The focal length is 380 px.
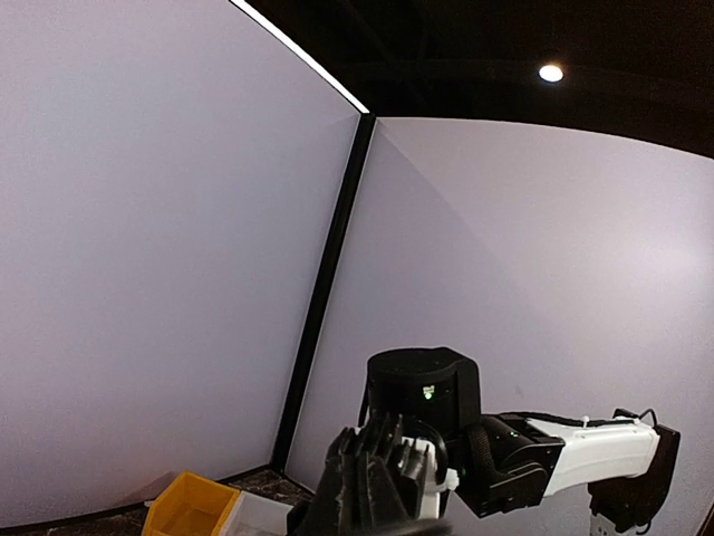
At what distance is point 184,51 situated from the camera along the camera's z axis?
50.5cm

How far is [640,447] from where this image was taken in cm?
27.5

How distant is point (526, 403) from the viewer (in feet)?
2.176

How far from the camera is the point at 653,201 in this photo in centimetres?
56.9

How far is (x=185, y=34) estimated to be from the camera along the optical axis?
49.5 centimetres

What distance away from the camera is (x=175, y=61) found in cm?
49.9

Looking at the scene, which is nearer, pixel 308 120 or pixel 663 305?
pixel 663 305

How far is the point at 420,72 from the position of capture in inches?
102.20

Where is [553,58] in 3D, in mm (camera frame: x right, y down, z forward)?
(1442, -1477, 2135)

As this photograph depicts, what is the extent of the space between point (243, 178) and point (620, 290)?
2.440ft

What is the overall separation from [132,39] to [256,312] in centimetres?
57.1

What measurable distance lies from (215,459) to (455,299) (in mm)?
635

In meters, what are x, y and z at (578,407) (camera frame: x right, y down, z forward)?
(0.438, 0.260, 0.606)

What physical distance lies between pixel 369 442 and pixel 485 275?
679 mm

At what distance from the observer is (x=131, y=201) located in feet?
1.661

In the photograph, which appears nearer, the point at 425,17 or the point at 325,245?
the point at 325,245

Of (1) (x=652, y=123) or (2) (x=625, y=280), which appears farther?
(1) (x=652, y=123)

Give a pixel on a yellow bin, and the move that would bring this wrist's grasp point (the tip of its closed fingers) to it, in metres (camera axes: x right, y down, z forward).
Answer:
(195, 504), offset (-0.302, 0.406, 0.522)
